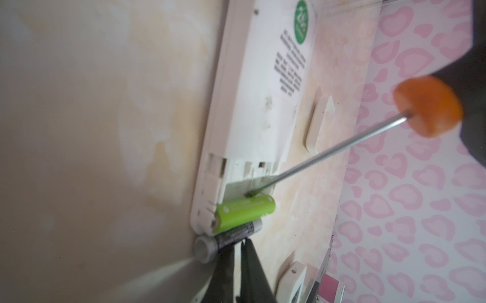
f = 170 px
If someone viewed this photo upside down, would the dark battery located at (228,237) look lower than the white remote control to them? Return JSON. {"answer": "no"}
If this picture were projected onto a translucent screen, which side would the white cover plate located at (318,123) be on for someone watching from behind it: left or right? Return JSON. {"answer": "left"}
